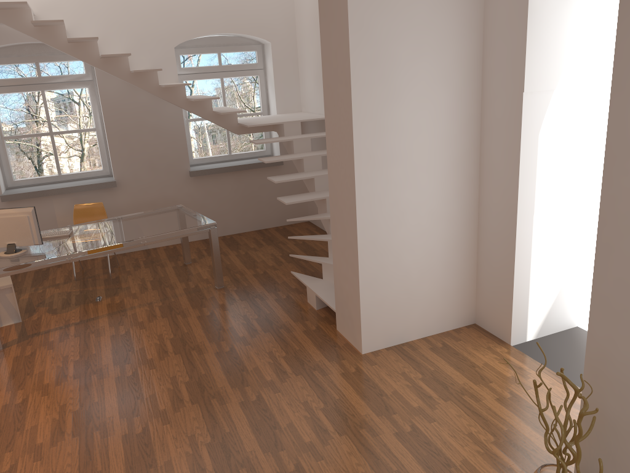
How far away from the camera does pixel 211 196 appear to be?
302 inches

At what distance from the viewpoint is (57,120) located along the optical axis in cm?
856

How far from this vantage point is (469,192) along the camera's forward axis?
444 cm

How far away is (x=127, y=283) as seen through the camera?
6.30 m

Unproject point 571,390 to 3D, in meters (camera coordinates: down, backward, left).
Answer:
(1.07, -3.80, -1.79)

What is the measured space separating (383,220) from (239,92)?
613 centimetres

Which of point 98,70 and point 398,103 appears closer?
point 398,103

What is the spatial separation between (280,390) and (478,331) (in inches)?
71.7

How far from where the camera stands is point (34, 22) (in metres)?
5.39

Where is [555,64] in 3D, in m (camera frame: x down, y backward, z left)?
(-1.22, -3.87, -1.70)

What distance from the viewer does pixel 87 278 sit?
6539 millimetres

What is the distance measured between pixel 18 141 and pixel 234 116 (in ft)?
12.8

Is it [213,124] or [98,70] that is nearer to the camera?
[98,70]

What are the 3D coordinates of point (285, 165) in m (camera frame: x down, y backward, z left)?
(-1.04, -7.97, 0.43)

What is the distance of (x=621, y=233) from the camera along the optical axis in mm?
2003

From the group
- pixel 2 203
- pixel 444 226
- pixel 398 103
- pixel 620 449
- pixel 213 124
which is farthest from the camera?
pixel 213 124

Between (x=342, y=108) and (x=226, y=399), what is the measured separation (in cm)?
228

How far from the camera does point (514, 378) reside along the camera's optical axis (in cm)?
398

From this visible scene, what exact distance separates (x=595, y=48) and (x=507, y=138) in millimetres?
890

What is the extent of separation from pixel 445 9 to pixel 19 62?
5323mm

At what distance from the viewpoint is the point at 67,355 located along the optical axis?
475 centimetres

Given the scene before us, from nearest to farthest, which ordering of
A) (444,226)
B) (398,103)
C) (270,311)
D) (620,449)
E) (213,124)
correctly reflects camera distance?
(620,449) → (398,103) → (444,226) → (270,311) → (213,124)

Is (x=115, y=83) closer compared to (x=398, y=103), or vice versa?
(x=398, y=103)
